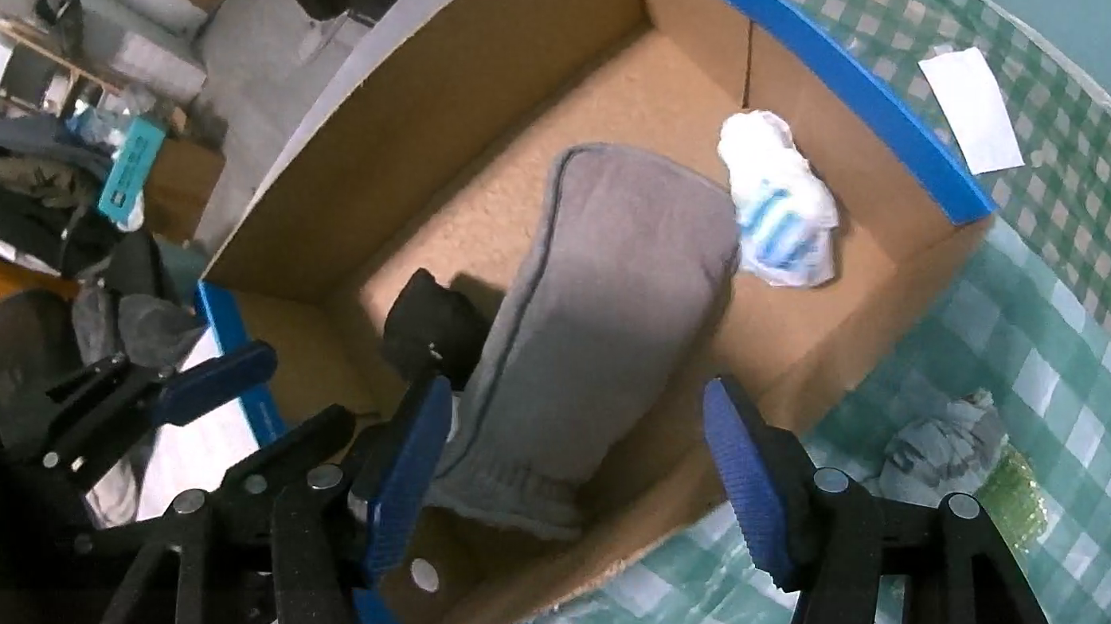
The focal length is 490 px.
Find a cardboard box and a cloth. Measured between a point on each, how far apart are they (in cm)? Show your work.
Cardboard box: at (616, 28), depth ≈ 28.5 cm
Cloth: at (624, 272), depth ≈ 23.0 cm
Gap across the image ≈ 15.2 cm
Depth gap = 28.5 - 23.0 = 5.5 cm
Distance = sqrt(gap across the image^2 + depth gap^2) = sqrt(15.2^2 + 5.5^2) = 16.2 cm
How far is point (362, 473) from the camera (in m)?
0.076
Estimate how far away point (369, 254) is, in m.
0.313
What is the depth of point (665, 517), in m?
0.154
